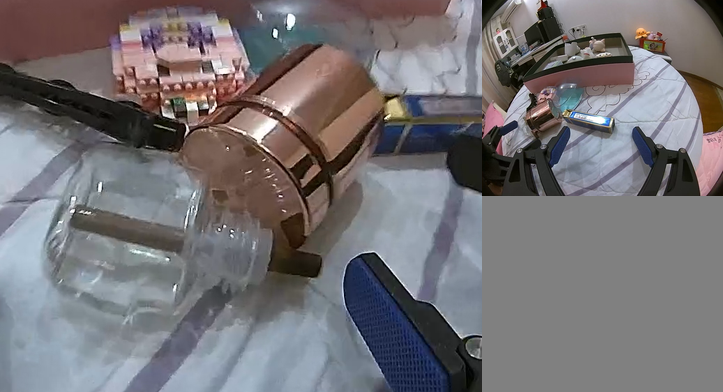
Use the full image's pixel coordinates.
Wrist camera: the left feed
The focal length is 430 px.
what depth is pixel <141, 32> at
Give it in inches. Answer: It's roughly 5.8 in from the lens.
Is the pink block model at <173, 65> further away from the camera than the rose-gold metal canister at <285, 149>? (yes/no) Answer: yes
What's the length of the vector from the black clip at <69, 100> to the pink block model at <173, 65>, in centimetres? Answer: It's about 3.8 cm.
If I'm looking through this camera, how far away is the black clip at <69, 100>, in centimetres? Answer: Roughly 13.2 cm.
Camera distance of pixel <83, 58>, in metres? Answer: It's roughly 0.166 m from the lens.
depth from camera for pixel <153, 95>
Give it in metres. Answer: 0.140 m or so.
